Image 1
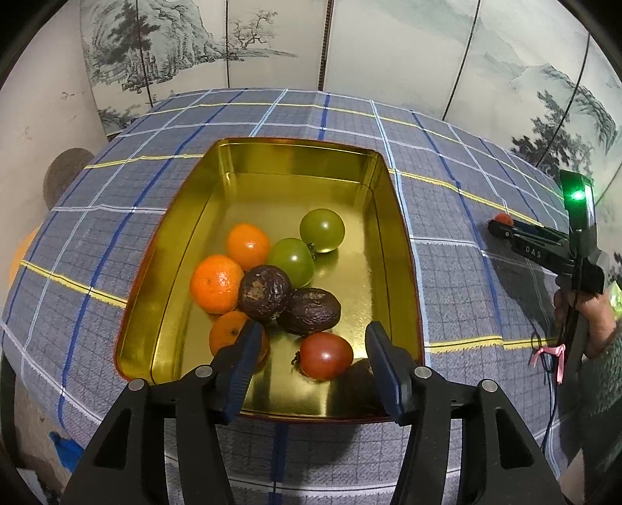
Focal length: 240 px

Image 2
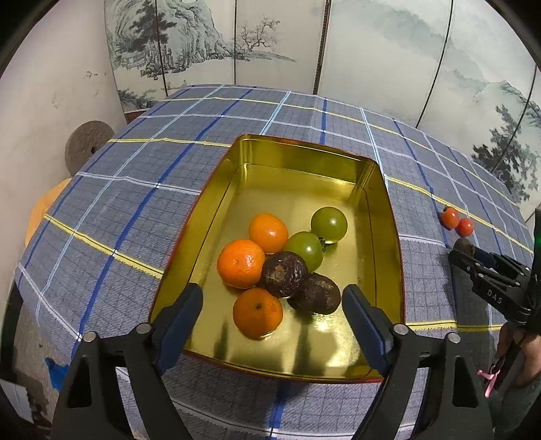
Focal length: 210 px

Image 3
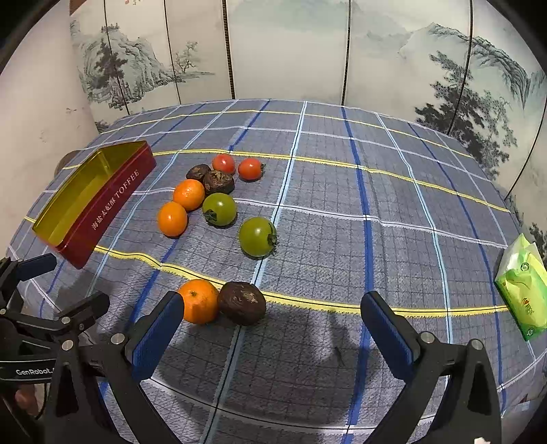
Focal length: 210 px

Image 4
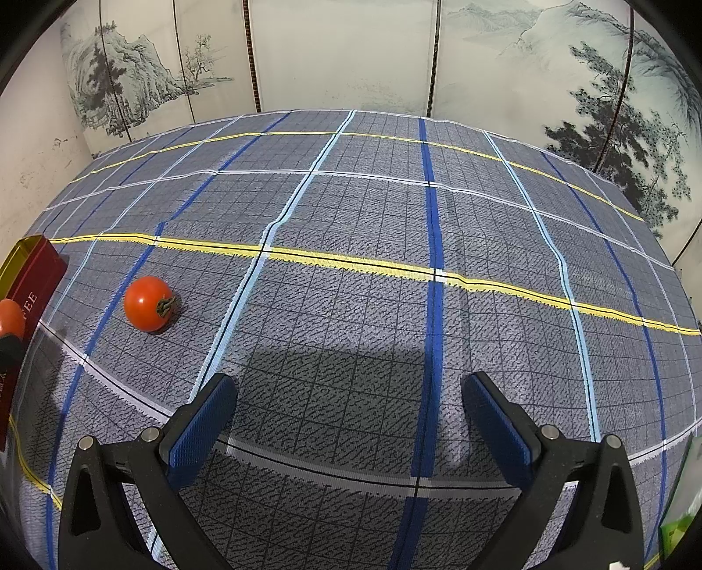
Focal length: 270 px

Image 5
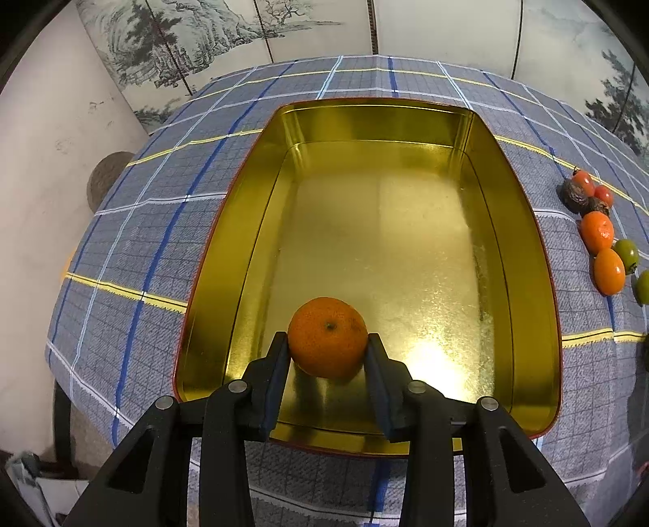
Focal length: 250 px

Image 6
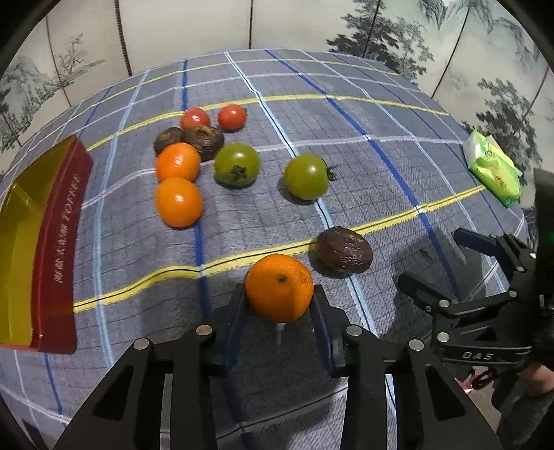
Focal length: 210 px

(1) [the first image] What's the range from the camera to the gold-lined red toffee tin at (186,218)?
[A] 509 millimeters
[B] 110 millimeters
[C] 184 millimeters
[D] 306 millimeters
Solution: [C] 184 millimeters
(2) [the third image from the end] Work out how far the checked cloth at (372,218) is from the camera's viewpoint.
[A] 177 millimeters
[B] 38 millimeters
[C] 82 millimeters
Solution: [A] 177 millimeters
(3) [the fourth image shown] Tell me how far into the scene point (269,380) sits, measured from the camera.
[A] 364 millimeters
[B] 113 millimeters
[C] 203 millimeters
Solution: [B] 113 millimeters
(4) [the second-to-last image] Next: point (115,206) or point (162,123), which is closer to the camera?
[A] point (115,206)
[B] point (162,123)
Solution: [A] point (115,206)
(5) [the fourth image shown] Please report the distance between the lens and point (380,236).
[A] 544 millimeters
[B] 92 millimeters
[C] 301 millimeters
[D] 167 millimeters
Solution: [D] 167 millimeters
